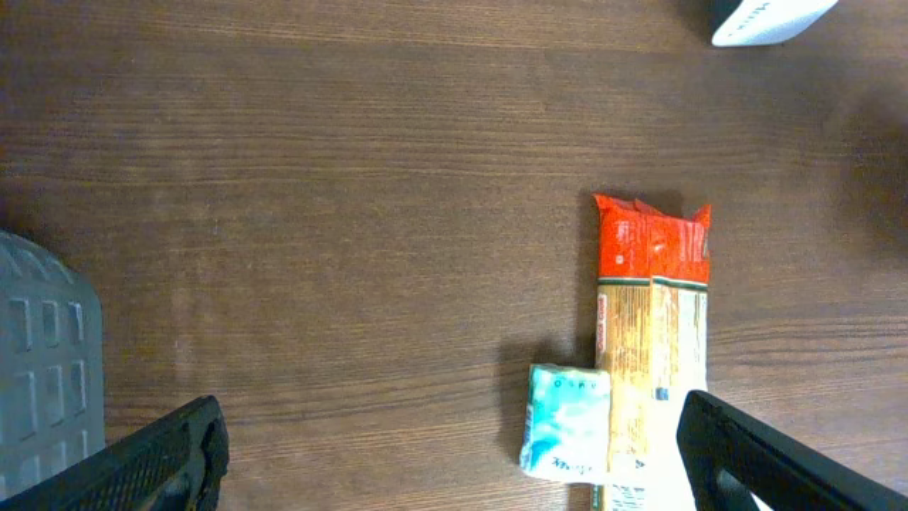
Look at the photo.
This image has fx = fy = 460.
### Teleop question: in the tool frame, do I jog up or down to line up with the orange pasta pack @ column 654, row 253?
down

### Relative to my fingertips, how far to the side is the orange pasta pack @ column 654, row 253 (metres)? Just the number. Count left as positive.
-0.144

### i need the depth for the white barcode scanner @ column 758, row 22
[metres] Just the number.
0.371

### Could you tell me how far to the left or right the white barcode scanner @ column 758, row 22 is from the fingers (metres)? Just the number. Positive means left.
-0.246

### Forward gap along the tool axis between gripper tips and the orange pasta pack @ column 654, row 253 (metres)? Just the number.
0.229

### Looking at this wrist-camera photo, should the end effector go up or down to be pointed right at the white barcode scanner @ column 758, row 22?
up

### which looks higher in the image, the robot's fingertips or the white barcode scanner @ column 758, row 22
the white barcode scanner @ column 758, row 22

